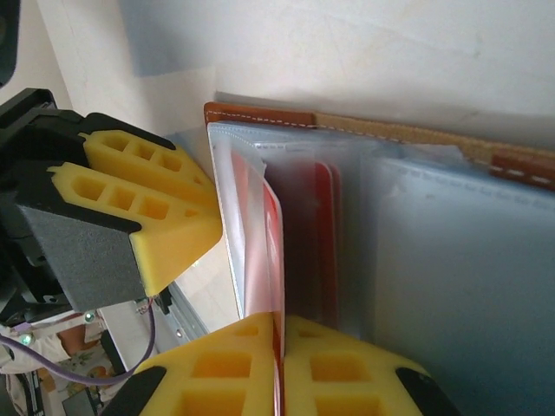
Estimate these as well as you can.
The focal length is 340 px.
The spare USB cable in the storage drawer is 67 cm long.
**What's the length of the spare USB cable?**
67 cm

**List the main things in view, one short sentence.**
Yellow and black gripper fingers, a brown-edged holder with clear plastic sleeves, red and white cards, a purple cable and a white surface.

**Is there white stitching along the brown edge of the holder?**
Yes, there is.

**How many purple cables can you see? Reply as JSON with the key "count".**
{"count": 1}

**Please tell me whether the spot at pixel x=368, y=138 or the card holder at x=261, y=115 is farther from the camera.**
The card holder at x=261, y=115

